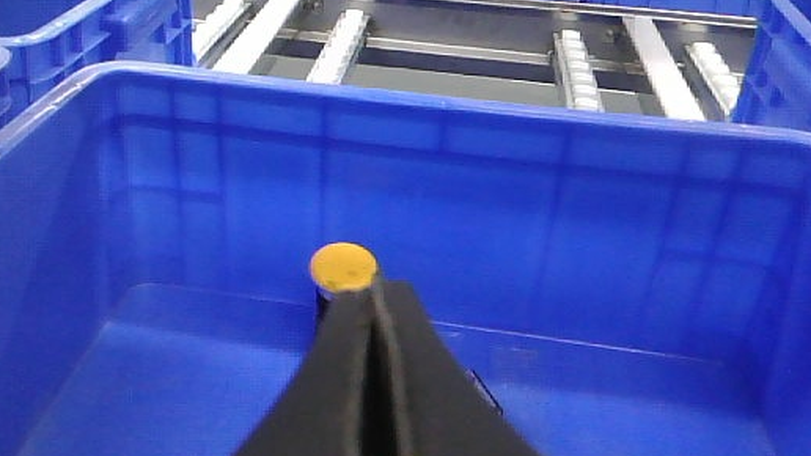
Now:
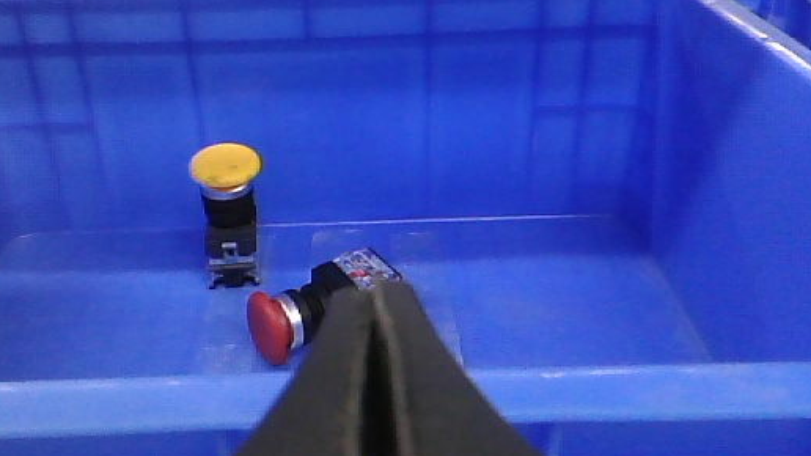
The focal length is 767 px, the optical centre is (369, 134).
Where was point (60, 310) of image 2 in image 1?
[173, 376]
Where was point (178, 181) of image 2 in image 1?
[292, 260]
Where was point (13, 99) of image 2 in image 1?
[153, 163]
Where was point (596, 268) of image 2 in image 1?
[702, 426]
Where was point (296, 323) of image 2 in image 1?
hidden
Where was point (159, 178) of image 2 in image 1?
[276, 252]
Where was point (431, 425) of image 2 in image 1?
on the gripper
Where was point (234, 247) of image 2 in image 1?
hidden
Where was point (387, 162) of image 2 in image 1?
[499, 275]
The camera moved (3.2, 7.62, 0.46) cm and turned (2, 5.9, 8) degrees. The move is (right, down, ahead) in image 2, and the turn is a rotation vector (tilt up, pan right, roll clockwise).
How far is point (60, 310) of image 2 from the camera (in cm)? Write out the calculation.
Match in image 1: (173, 376)
Lens distortion: small
With the camera's turn undone = (173, 376) rotated by (-2, -5.9, -8) degrees = (123, 445)
Parallax in y = 445 - 310 = 135 px
Pixels from centre = 445 - 134 = 311 px
Depth = (focal length * move down - pixels from centre * move ahead) / parallax = (767 * 7.62 - 311 * 0.46) / 135 = (5844.54 - 143.06) / 135 = 5701.48 / 135 = 42.2 cm
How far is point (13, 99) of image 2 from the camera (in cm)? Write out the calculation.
Match in image 1: (153, 163)
Lens distortion: small
With the camera's turn undone = (153, 163) rotated by (-2, -5.9, -8) degrees = (73, 228)
Parallax in y = 228 - 99 = 129 px
Pixels from centre = 228 - 134 = 94 px
Depth = (focal length * move down - pixels from centre * move ahead) / parallax = (767 * 7.62 - 94 * 0.46) / 129 = (5844.54 - 43.24) / 129 = 5801.3 / 129 = 45.0 cm
